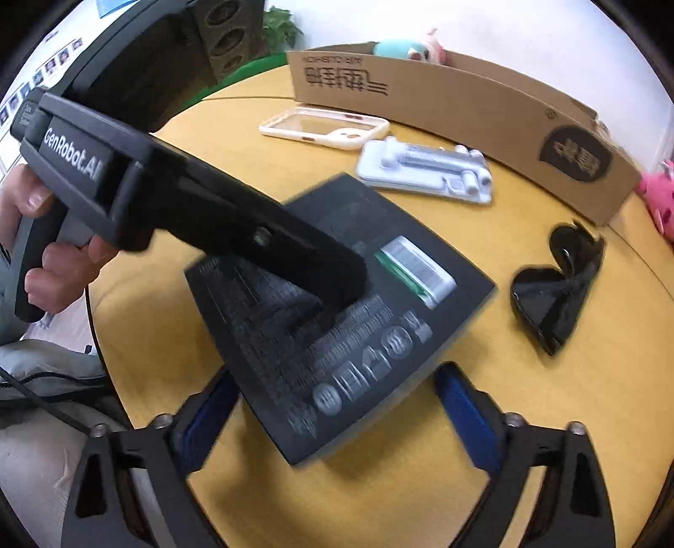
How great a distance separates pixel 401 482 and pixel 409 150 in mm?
210

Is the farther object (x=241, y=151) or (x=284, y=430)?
(x=241, y=151)

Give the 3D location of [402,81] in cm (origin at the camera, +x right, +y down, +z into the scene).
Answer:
(6.9, -22.6, 20.2)

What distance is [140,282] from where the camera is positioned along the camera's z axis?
15.4 centimetres

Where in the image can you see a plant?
(282,30)

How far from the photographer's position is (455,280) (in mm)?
92

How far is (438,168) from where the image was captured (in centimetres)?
16.9

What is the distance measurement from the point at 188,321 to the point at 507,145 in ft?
0.98

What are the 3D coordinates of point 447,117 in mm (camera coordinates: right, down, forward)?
(113, -180, 204)

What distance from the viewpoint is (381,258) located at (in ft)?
0.33

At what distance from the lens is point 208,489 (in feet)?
0.28

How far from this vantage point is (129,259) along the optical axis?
170 millimetres

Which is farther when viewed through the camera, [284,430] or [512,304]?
[512,304]

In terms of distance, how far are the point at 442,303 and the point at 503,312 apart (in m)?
0.06

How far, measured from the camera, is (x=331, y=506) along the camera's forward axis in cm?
8.3

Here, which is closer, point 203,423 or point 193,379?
point 203,423

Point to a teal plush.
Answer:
(404, 46)

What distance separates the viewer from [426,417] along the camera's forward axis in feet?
0.33

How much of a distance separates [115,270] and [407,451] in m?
0.25
